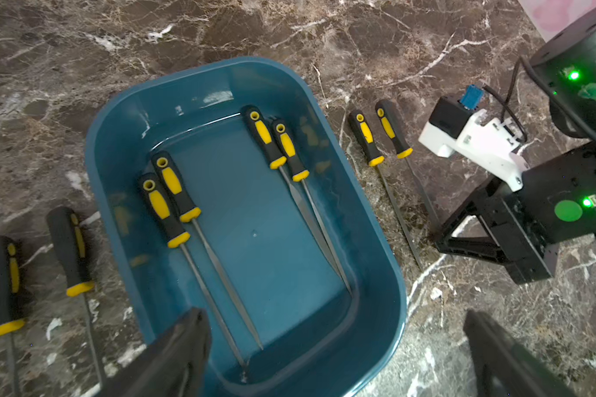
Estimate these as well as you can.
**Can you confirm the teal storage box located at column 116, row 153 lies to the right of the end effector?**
No

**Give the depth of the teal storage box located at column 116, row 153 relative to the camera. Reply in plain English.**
Its depth is about 21.6 centimeters.

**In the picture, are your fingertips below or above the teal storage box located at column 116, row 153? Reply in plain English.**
In the picture, the fingertips are below the teal storage box located at column 116, row 153.

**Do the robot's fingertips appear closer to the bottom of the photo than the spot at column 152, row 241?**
Yes.

